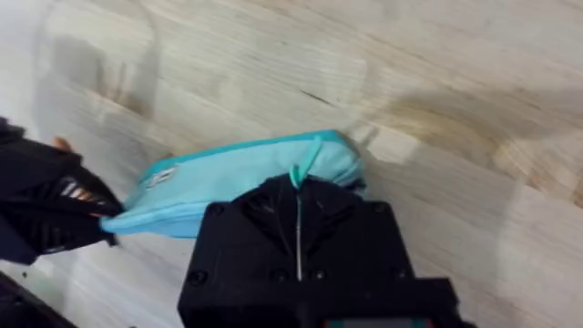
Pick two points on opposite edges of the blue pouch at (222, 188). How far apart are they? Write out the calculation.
True size ≈ 19.8 cm
Endpoints: (126, 211), (358, 157)
Size in pixels = √((358 − 126)² + (211 − 157)²) = 238 px
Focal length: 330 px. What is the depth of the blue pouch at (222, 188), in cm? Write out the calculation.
Distance from the camera = focal length × true size / size in pixels = 330 × 19.8 / 238 = 27.5 cm
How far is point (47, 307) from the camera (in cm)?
43.0
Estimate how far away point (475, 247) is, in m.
0.28
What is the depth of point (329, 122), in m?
0.30
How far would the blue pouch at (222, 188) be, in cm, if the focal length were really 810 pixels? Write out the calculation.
Distance from the camera = focal length × true size / size in pixels = 810 × 19.8 / 238 = 67.4 cm
